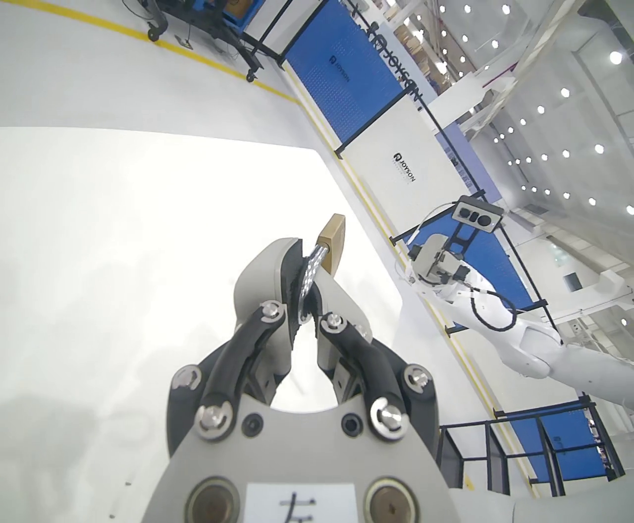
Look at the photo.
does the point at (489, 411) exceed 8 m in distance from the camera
no
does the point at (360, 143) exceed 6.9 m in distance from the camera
no
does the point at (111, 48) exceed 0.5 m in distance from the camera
yes
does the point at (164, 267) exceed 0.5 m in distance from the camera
no
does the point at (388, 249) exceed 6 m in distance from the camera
no
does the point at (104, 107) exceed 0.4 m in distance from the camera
yes
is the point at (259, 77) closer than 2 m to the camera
no
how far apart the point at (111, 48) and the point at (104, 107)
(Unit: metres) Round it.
0.5 m
